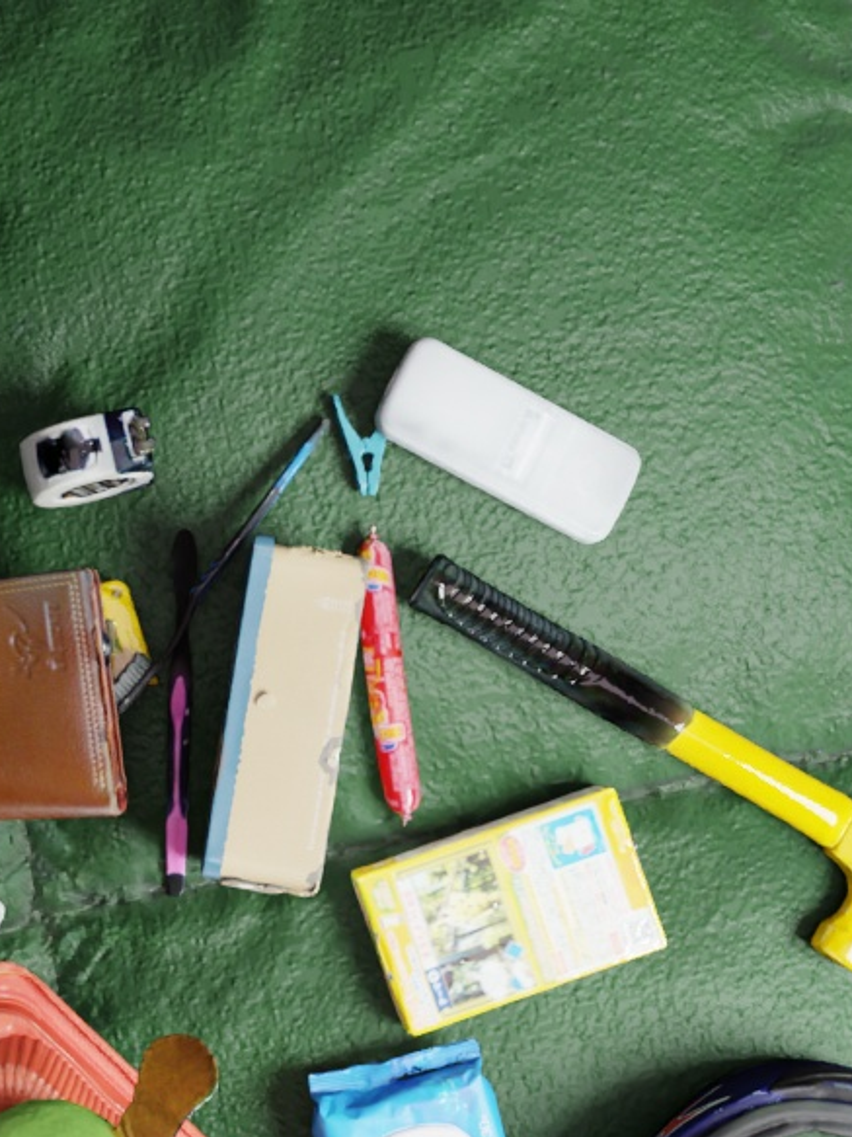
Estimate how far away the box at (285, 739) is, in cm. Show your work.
Endpoints: (315, 547), (260, 892)
Physical size ≈ 17.2 cm
Apparent size = sqrt((315 - 260)^2 + (892 - 547)^2) = 349 px
Focal length ≈ 1790 px
Depth = focal length * physical size / apparent size = 1790 * 17.2 / 349 = 88.2 cm
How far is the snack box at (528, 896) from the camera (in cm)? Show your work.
Endpoints: (378, 955), (640, 864)
Physical size ≈ 14.2 cm
Apparent size = sqrt((640 - 378)^2 + (955 - 864)^2) = 277 px
Depth = focal length * physical size / apparent size = 1790 * 14.2 / 277 = 91.8 cm
